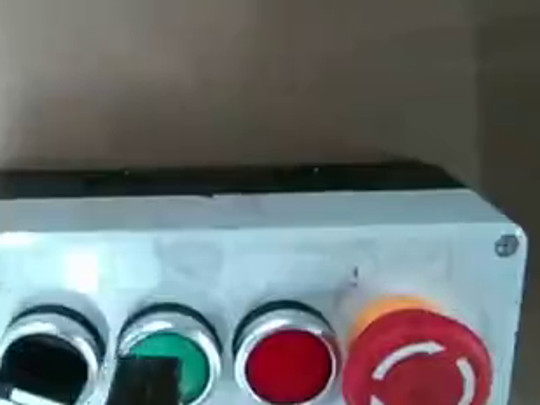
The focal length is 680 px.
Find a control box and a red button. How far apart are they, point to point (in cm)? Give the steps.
Control box: at (331, 304), depth ≈ 19.0 cm
Red button: at (416, 386), depth ≈ 17.5 cm
Gap across the image ≈ 2.7 cm
Depth gap = 19.0 - 17.5 = 1.5 cm
Distance = sqrt(gap across the image^2 + depth gap^2) = sqrt(2.7^2 + 1.5^2) = 3.1 cm
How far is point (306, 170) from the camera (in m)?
0.247
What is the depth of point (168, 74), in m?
0.240
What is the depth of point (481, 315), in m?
0.192
